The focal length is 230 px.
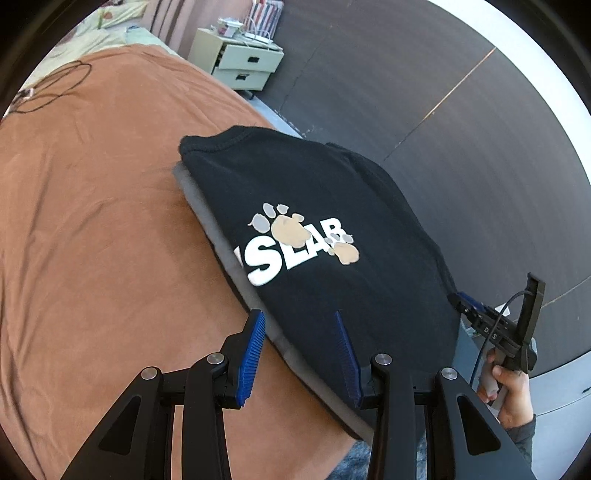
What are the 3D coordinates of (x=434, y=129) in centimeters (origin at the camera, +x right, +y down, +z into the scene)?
(59.8, -54.7, 73.4)

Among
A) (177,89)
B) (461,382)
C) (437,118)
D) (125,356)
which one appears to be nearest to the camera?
(461,382)

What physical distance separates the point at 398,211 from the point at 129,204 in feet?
1.071

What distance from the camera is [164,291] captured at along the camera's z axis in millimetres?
172

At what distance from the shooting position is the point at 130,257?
0.550 ft

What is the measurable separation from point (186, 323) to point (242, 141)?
0.604ft

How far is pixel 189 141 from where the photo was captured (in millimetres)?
182

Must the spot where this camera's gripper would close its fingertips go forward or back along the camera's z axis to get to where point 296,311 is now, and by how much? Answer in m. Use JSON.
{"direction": "forward", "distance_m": 0.025}

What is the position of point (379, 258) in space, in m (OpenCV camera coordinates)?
(0.088, 0.003, 0.231)

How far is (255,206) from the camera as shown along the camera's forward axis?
17.8 cm

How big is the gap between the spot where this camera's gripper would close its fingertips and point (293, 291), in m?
0.033

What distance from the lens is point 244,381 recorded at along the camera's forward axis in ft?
0.237

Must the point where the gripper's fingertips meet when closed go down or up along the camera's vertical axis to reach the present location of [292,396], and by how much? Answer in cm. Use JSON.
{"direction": "down", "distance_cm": 9.4}

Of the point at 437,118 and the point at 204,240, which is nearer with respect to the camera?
the point at 204,240

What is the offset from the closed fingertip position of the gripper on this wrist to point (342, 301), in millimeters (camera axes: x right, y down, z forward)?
(38, 3, 50)

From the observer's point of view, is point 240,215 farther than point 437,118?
No

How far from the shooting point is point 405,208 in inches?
11.31

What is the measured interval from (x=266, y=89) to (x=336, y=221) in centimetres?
137.7

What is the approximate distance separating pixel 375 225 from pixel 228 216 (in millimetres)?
170

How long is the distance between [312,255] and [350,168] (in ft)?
0.540

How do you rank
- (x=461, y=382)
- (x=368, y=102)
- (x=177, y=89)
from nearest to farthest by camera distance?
(x=461, y=382) → (x=177, y=89) → (x=368, y=102)

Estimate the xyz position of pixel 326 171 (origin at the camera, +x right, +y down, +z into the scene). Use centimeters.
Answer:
(3.5, -9.9, 25.4)

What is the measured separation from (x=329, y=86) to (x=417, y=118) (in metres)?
0.480

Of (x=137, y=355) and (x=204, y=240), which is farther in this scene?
(x=204, y=240)

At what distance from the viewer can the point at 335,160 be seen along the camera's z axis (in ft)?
0.910

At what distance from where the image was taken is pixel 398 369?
7.1cm

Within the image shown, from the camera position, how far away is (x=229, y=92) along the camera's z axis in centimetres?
36.0
